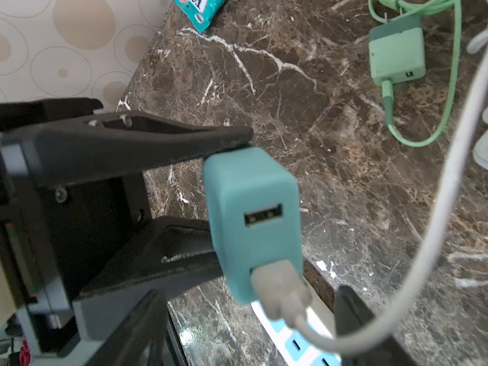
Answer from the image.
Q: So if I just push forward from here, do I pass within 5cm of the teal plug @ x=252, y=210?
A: Yes
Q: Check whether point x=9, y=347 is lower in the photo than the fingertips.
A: Yes
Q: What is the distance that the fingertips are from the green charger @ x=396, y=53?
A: 22.2cm
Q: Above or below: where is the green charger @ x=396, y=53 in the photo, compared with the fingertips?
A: Above
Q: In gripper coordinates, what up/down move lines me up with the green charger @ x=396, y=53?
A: Up 5.1cm
